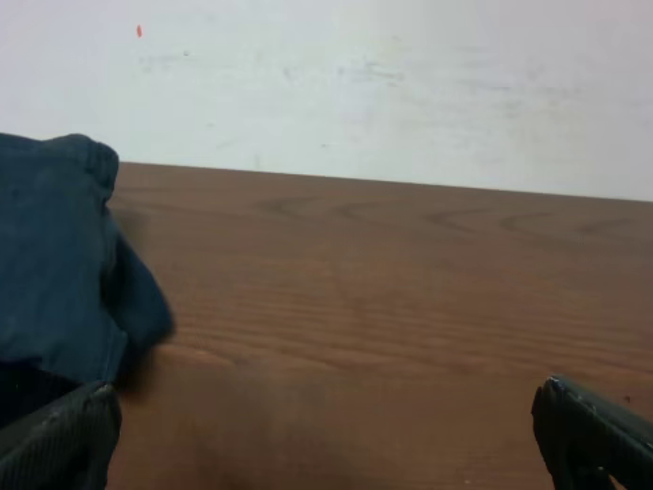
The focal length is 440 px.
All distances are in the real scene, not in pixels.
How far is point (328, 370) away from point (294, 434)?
0.057m

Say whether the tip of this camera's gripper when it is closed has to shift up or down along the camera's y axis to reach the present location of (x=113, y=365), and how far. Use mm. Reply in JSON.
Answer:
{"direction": "down", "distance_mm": 30}

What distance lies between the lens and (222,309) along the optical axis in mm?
363

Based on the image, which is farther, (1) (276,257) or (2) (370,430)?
(1) (276,257)

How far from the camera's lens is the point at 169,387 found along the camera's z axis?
0.963 feet

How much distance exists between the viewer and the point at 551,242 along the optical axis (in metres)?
0.511

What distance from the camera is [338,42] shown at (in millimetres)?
529

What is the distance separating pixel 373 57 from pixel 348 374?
393mm

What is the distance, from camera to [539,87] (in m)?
0.564

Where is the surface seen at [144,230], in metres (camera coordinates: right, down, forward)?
(-0.187, -0.015, 0.455)

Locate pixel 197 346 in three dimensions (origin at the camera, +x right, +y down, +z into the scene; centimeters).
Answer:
(-9.5, 7.5, 32.7)

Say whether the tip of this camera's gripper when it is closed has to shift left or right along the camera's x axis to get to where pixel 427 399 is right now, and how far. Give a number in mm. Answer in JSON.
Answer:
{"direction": "right", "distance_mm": 71}

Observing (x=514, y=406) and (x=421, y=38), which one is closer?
(x=514, y=406)

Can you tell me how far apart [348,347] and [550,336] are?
17.5 cm

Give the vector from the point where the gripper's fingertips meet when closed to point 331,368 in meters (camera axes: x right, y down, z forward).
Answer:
(0.004, 0.055, 0.225)

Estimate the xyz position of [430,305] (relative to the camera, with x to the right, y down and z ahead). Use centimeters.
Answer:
(9.3, 5.4, 39.3)

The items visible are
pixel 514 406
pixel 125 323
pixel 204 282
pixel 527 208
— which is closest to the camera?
pixel 125 323

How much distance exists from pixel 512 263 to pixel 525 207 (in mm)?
162

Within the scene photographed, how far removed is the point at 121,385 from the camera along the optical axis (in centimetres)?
29.0

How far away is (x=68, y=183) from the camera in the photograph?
0.297 m

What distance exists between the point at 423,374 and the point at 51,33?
0.556 metres

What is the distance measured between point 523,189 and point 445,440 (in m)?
0.465

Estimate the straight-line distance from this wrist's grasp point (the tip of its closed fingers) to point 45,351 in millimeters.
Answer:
180

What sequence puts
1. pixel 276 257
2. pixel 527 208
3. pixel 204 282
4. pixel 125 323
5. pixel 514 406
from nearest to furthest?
pixel 125 323
pixel 514 406
pixel 204 282
pixel 276 257
pixel 527 208

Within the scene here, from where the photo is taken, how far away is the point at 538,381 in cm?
32.7

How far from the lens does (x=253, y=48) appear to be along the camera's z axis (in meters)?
0.529

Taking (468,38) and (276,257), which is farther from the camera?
(468,38)
